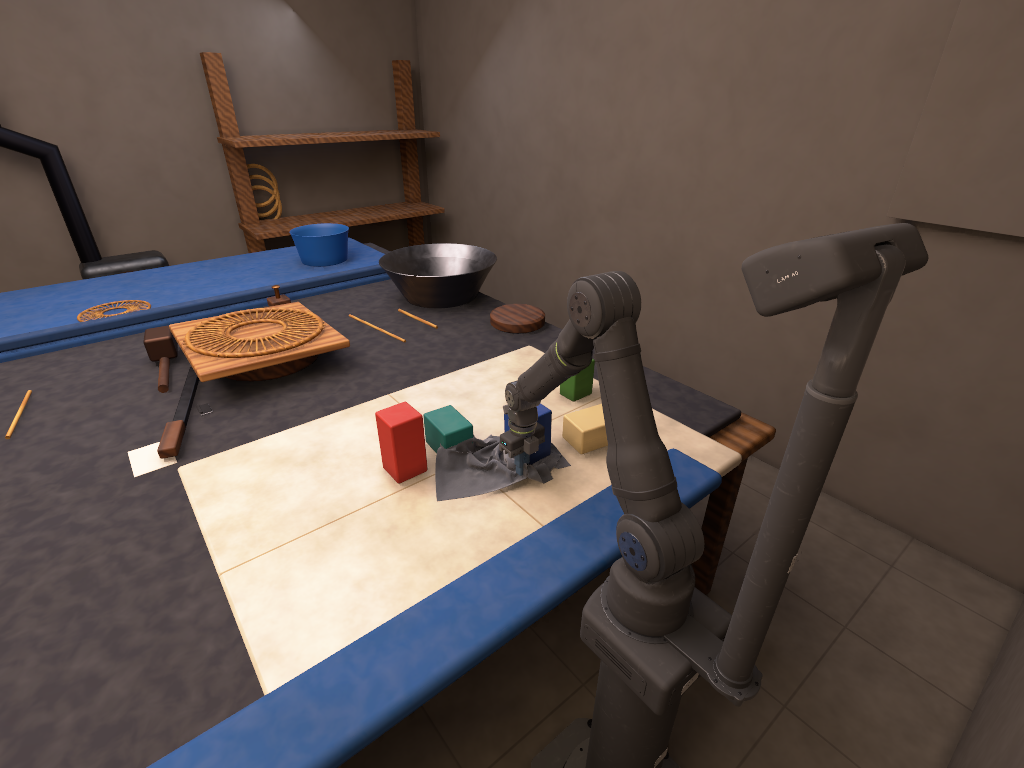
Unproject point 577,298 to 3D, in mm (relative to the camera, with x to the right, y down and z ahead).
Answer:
(109, -142, 866)

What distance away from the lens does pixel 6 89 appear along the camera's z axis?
2770 millimetres

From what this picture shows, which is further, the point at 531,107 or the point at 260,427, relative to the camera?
the point at 531,107

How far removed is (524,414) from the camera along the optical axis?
1.233 m

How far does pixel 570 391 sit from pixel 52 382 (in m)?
1.792

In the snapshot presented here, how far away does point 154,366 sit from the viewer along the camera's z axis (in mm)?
1918

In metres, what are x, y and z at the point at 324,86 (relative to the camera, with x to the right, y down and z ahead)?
(-1.336, -2.119, 3.708)

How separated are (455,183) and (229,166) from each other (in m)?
1.600

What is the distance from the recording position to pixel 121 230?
3.302 m

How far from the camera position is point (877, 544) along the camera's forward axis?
2254mm

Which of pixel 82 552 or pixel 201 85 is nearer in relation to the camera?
pixel 82 552

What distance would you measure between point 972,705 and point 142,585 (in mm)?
2389

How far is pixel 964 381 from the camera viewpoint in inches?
77.73

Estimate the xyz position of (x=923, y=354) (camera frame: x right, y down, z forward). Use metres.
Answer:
(1.621, -0.116, 2.050)

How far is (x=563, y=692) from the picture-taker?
1.694 m

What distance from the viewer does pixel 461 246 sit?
2.713 metres

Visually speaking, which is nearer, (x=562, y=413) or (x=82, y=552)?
(x=82, y=552)

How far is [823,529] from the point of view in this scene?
233.1 cm

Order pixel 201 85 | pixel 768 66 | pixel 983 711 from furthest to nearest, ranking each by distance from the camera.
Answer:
pixel 201 85
pixel 768 66
pixel 983 711

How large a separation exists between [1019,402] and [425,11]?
418.9cm

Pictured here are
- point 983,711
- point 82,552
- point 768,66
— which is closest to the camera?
point 82,552

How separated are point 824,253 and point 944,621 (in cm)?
217.7

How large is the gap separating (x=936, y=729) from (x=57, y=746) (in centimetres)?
221.8
